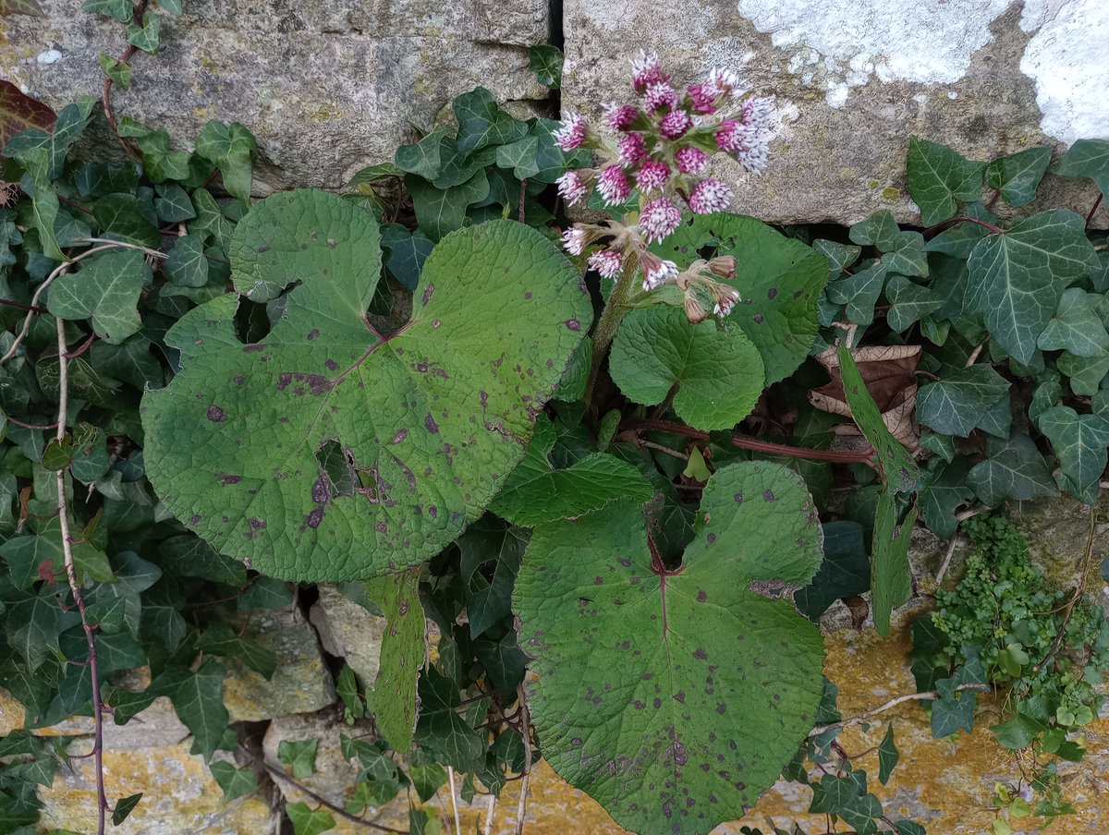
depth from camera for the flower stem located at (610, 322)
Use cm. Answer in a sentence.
Relative to the camera, the flower stem located at (610, 322) sits at a depth of 47.1 centimetres.
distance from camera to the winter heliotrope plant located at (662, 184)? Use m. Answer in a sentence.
The camera is separated from the winter heliotrope plant located at (662, 184) by 0.384 metres.
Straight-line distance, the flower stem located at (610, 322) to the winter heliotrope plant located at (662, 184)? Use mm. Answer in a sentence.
From the flower stem located at (610, 322) to the winter heliotrope plant located at (662, 184) it is 98 millimetres.
